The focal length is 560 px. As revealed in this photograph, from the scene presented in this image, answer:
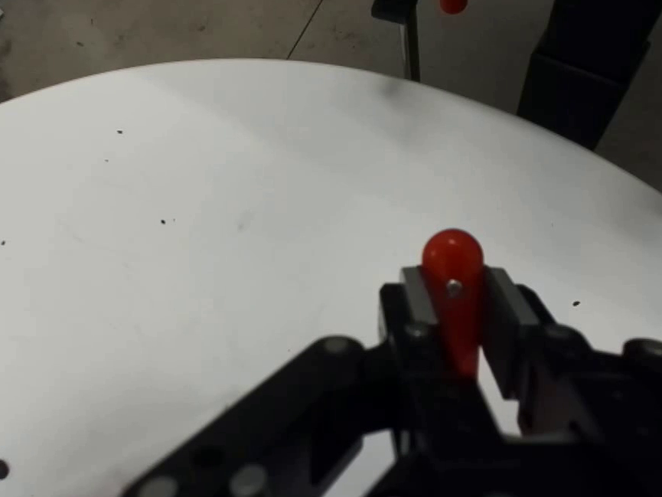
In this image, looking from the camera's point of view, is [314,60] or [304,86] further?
[314,60]

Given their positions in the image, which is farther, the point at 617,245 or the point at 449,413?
the point at 617,245

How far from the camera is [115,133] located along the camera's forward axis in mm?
405

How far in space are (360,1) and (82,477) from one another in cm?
121.1

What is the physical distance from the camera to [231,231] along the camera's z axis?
1.192 feet

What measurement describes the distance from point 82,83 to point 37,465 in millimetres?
266

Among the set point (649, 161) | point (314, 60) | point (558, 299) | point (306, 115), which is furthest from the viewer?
point (314, 60)

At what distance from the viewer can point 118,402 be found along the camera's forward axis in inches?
13.53

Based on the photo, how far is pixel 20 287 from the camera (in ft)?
1.255

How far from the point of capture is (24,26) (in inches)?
58.36

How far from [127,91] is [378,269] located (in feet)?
0.761

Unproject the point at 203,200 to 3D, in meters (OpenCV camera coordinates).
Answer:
(-0.084, -0.032, 0.374)

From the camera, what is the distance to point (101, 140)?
1.332 feet

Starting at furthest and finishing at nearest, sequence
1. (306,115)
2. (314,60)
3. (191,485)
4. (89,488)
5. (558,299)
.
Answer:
(314,60) → (306,115) → (89,488) → (558,299) → (191,485)

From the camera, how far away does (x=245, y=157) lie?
37.8 centimetres

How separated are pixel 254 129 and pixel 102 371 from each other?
0.183 metres

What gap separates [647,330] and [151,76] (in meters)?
0.365

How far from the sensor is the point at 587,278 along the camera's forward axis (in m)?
0.310

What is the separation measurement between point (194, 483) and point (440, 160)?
29.3cm

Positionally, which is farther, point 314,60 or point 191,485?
point 314,60

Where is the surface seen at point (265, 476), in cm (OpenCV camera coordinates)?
(-1.0, 3.6, 8.8)

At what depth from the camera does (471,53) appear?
3.905 ft

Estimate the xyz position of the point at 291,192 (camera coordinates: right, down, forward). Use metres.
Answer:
(-0.025, -0.036, 0.363)
